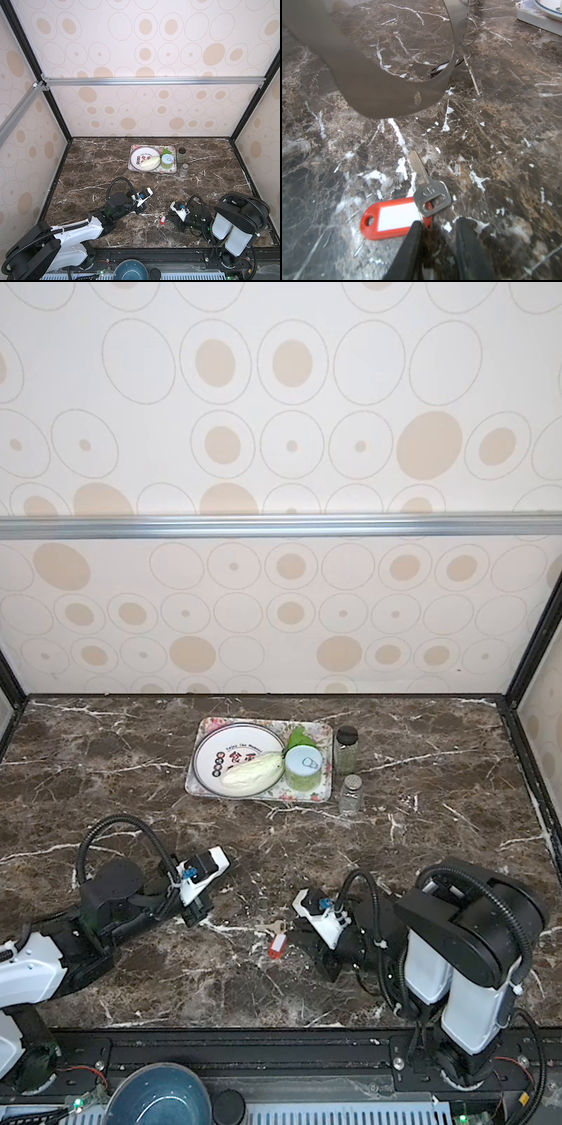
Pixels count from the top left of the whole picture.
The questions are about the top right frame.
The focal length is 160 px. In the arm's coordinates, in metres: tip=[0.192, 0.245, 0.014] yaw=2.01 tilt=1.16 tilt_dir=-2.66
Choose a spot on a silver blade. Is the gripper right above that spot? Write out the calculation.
Silver blade: pixel (420, 167)
Spot straight below the gripper: (438, 230)
Error right in the picture ≈ -0.014 m
Error up in the picture ≈ 0.042 m
Picture right, in the arm's axes = (cos(yaw), sin(yaw)) = (cos(2.01), sin(2.01)) = (-0.425, 0.905)
Picture up, in the arm's axes = (-sin(yaw), cos(yaw)) = (-0.905, -0.425)
Move = error right × picture right + error up × picture up = -0.014 × (-0.425, 0.905) + 0.042 × (-0.905, -0.425) = (-0.032, -0.031) m
Target = tip + move = (0.192, 0.245) + (-0.032, -0.031) = (0.160, 0.214) m
Length of the move = √((-0.032)² + (-0.031)²) = 0.045 m
Lined up (within 0.02 m)? 0.045 ≥ 0.02, so no
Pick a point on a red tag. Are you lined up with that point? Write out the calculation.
Red tag: pixel (394, 217)
Spot straight below the gripper: (438, 230)
Error right in the picture ≈ -0.029 m
Error up in the picture ≈ 0.007 m
Picture right, in the arm's axes = (cos(yaw), sin(yaw)) = (cos(2.01), sin(2.01)) = (-0.425, 0.905)
Picture up, in the arm's axes = (-sin(yaw), cos(yaw)) = (-0.905, -0.425)
Move = error right × picture right + error up × picture up = -0.029 × (-0.425, 0.905) + 0.007 × (-0.905, -0.425) = (0.006, -0.029) m
Target = tip + move = (0.192, 0.245) + (0.006, -0.029) = (0.198, 0.216) m
Length of the move = √(0.006² + (-0.029)²) = 0.030 m
Lined up (within 0.02 m)? 0.030 ≥ 0.02, so no
